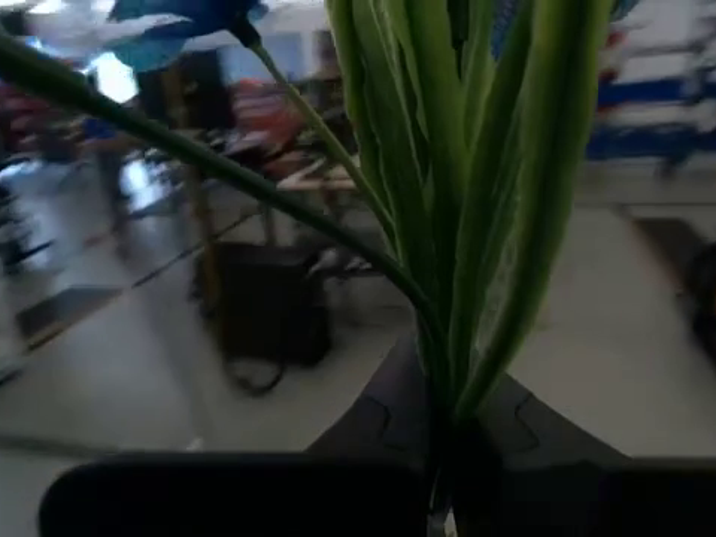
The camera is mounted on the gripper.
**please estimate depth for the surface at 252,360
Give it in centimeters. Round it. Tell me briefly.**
The depth of the surface at 252,360 is 249 centimeters.

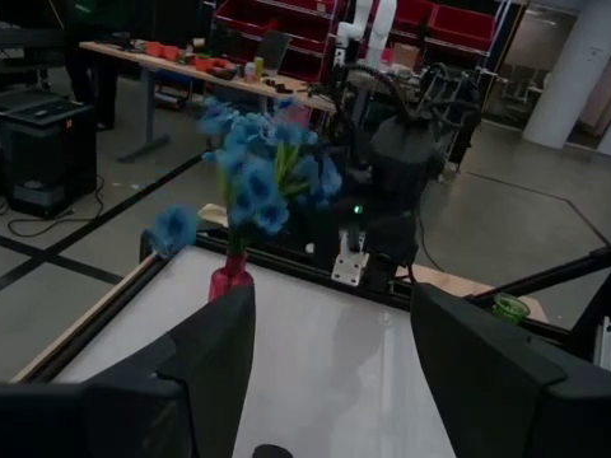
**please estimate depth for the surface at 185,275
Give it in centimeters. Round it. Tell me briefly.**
The depth of the surface at 185,275 is 70 centimeters.

